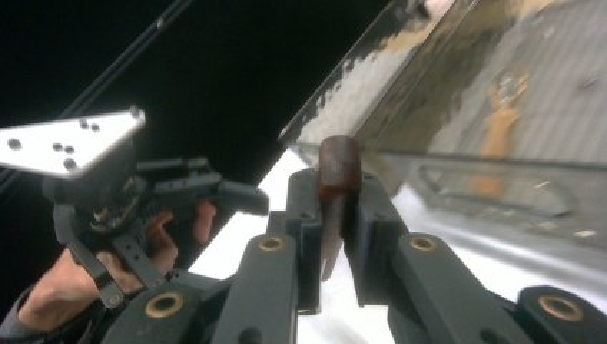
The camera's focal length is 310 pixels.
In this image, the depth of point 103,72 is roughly 107.6cm.
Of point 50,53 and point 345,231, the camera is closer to point 345,231.
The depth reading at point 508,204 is 18.1cm.
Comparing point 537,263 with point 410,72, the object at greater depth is point 410,72.
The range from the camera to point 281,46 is 132.8cm.
